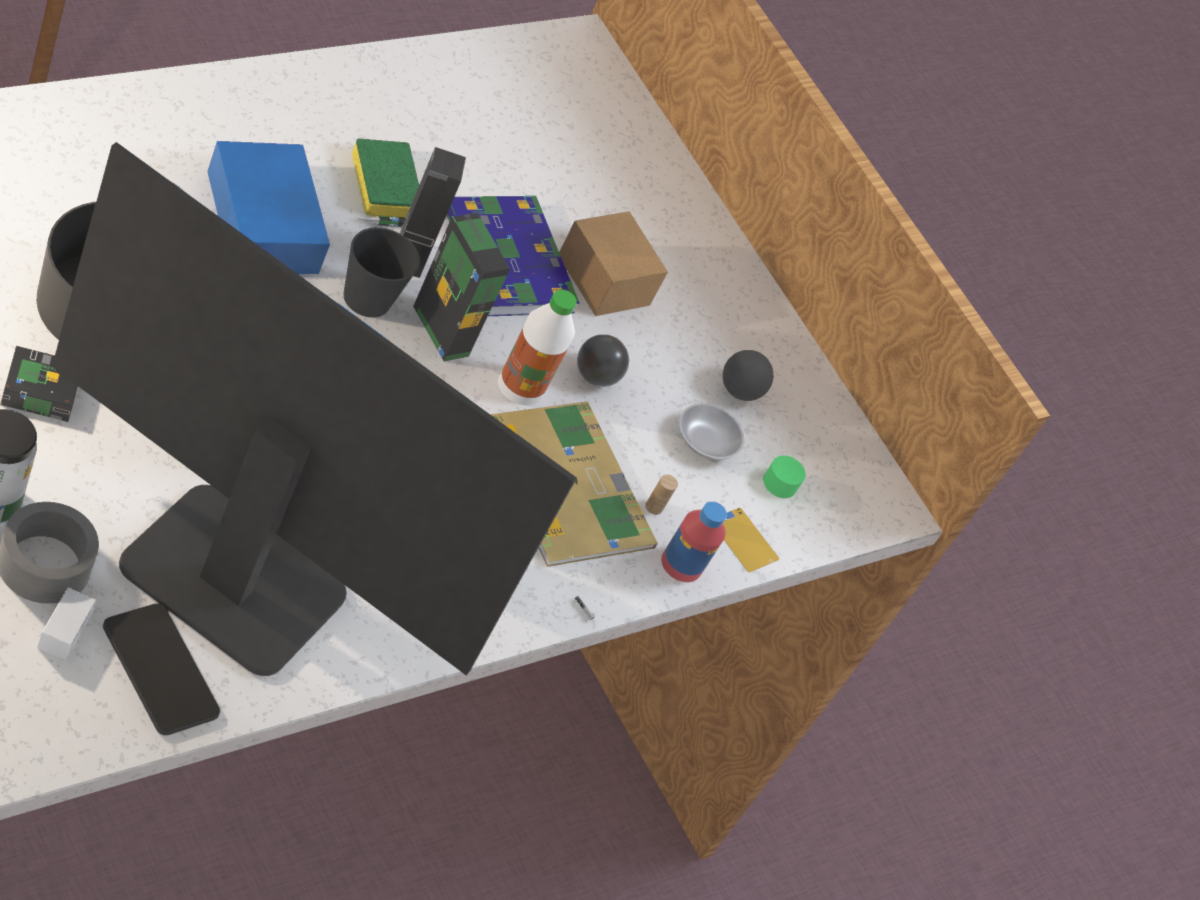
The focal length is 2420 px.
Depth of the ball seen at (603, 360) from the viewer (metres)?
=> Relative to the camera, the ball seen at (603, 360) sits at a depth of 3.04 metres.
What's the range from the camera to the book seen at (597, 490) (metres)?
=> From the lens, the book seen at (597, 490) is about 2.96 metres away.
Which has the lower depth value, the point at (416, 414) or the bowl seen at (711, 431)?
=> Between the point at (416, 414) and the bowl seen at (711, 431), the lens is nearest to the point at (416, 414).
How far is the bowl seen at (711, 431) located from the point at (340, 585) (metres)?
=> The actual distance between the bowl seen at (711, 431) and the point at (340, 585) is close to 0.59 metres.
Give me the direct distance from the ball seen at (603, 360) to the book seen at (597, 490). [metres]
=> The vector from the ball seen at (603, 360) to the book seen at (597, 490) has a length of 0.18 metres.
